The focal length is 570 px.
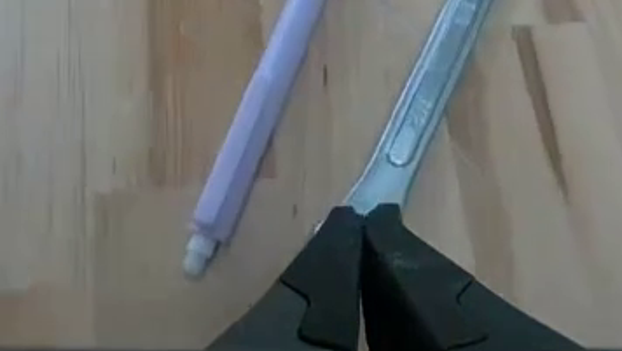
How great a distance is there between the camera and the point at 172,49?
147mm

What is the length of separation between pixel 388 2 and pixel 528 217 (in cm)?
6.7

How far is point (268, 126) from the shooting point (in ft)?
0.461

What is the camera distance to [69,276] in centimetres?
13.1

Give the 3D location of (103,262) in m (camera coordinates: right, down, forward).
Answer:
(-0.048, 0.020, 0.132)

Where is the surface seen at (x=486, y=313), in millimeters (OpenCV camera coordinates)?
(20, 16, 67)

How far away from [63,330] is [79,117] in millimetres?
51

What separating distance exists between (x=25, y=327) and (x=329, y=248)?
8.2 centimetres

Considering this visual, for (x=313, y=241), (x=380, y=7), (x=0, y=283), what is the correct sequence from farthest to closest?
(x=380, y=7)
(x=0, y=283)
(x=313, y=241)

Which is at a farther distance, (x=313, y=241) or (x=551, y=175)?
(x=551, y=175)

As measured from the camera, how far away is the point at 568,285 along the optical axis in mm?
133

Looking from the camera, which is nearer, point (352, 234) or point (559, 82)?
point (352, 234)

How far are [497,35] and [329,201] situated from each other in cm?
6.4

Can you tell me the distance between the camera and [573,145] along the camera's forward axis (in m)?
0.142

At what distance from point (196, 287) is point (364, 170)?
4.8 centimetres

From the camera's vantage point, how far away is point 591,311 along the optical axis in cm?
13.2

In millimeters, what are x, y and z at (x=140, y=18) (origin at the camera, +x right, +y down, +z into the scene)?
(-46, -42, 149)

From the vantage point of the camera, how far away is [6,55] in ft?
0.476

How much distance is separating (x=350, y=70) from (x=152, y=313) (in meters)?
0.076

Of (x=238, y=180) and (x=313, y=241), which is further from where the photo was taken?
(x=238, y=180)

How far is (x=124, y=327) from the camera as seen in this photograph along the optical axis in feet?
0.423

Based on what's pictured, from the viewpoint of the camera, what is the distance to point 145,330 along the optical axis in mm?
129

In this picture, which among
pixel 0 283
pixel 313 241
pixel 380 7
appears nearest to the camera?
pixel 313 241
